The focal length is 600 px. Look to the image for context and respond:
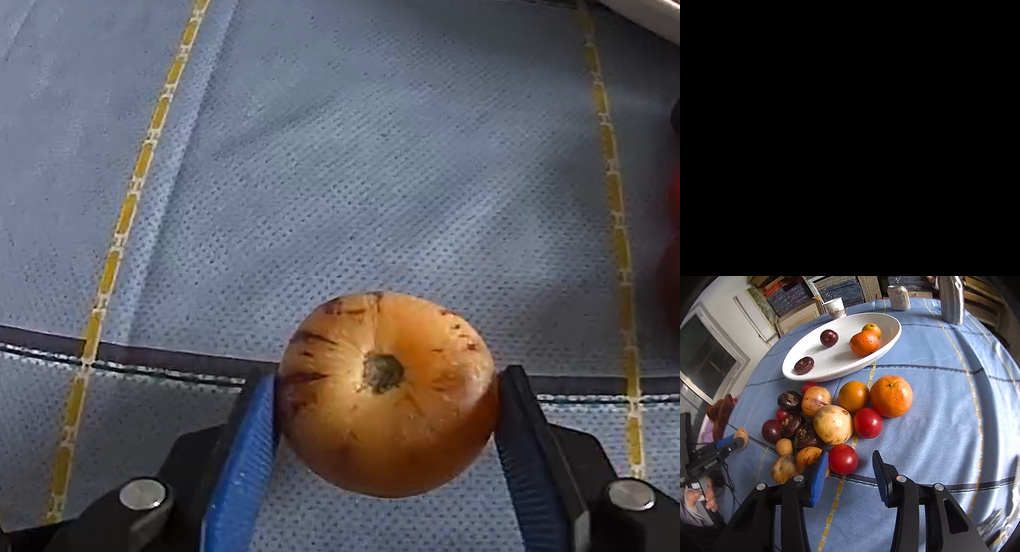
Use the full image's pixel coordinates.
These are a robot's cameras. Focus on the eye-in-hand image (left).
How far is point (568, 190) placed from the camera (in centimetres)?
18.3

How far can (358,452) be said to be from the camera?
0.371 feet

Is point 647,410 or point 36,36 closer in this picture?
point 647,410

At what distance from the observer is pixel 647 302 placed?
166 millimetres

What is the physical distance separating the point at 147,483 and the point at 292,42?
0.574 ft

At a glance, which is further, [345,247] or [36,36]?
[36,36]

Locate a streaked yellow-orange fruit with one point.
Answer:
(389, 391)

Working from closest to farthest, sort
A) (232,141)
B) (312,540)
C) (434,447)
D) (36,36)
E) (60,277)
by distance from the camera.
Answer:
(434,447) → (312,540) → (60,277) → (232,141) → (36,36)

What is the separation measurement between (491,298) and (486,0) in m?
0.132

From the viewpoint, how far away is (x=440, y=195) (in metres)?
0.183

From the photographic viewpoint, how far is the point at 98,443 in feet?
0.500

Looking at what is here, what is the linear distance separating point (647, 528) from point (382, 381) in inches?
2.34

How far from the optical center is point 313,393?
0.116 m

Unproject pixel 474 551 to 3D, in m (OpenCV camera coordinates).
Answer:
(0.033, 0.071, 0.139)

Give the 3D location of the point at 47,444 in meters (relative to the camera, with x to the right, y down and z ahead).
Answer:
(-0.084, 0.049, 0.151)

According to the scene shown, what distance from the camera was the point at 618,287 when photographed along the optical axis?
0.554 ft

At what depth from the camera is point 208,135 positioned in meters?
0.194
